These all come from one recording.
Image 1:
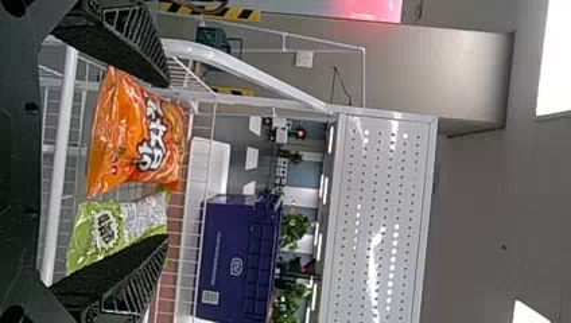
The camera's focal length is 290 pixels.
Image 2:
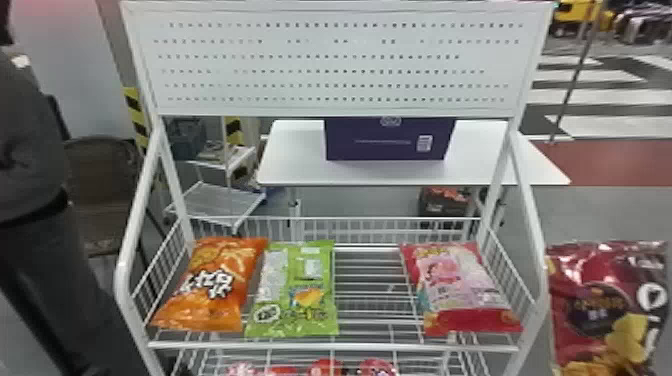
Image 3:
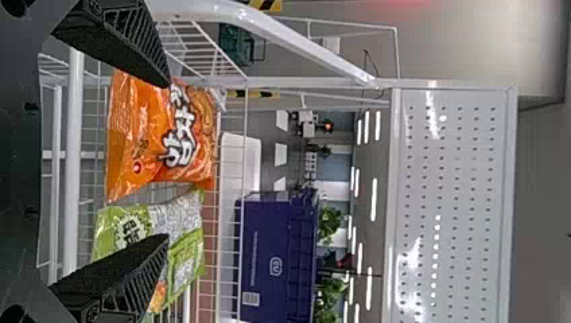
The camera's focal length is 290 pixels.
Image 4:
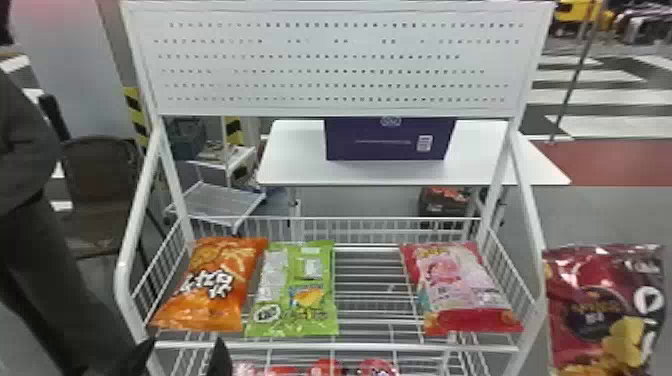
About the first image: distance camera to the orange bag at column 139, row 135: 0.4 meters
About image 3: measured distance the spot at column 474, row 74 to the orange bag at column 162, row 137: 2.2 meters
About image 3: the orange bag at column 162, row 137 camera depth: 0.3 meters
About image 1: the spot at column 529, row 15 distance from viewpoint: 2.1 meters
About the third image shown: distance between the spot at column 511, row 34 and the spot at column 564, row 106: 0.6 meters
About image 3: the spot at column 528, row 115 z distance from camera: 2.2 meters
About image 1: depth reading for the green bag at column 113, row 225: 0.4 meters
